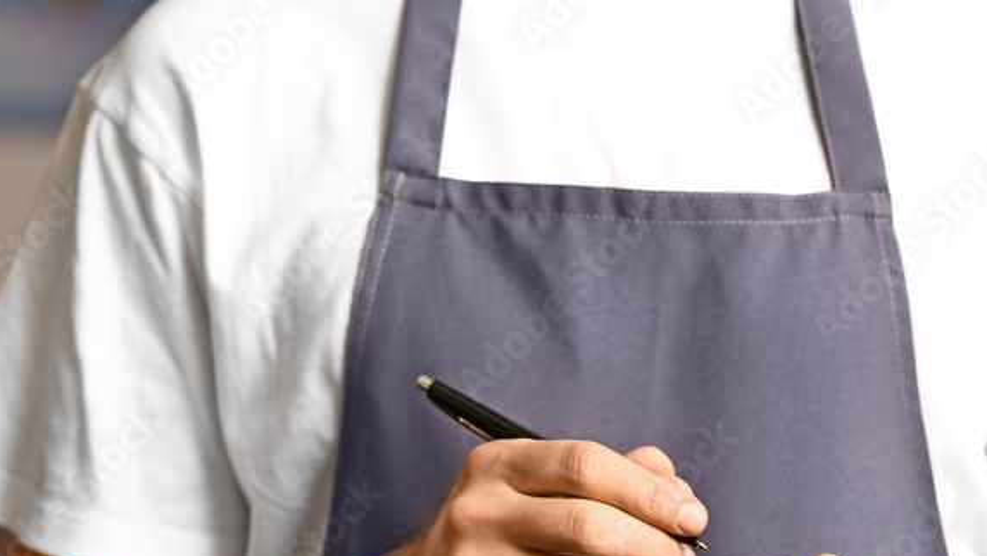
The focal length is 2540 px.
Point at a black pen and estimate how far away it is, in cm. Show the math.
Location: (494, 425)
Opposite edges: (418, 380), (704, 546)
Size in the image = √((704 - 418)² + (546 - 380)²) = 331 px
Actual size ≈ 12.8 cm
Distance = focal length × actual size / size in the image = 2540 × 12.8 / 331 = 98.2 cm
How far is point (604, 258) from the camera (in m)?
1.037
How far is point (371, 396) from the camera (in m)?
1.037
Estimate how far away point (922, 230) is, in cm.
104.6
